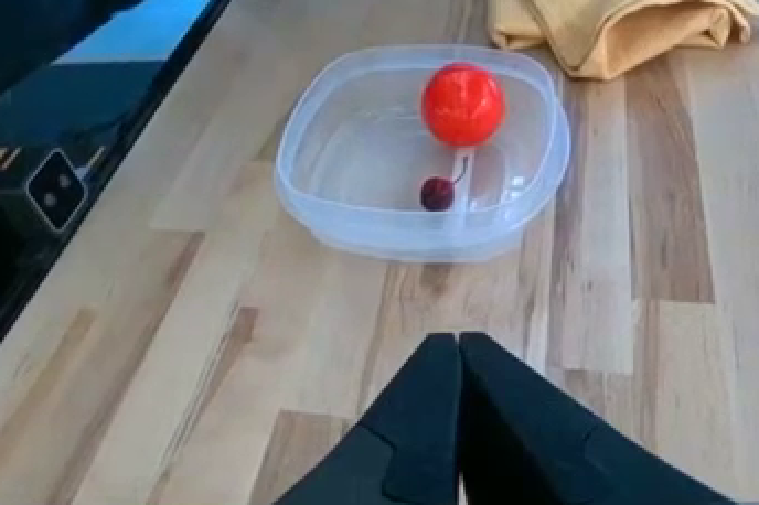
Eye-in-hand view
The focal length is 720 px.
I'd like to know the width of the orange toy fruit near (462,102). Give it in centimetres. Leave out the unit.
5.2
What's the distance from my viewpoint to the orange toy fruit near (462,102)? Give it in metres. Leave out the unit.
0.456
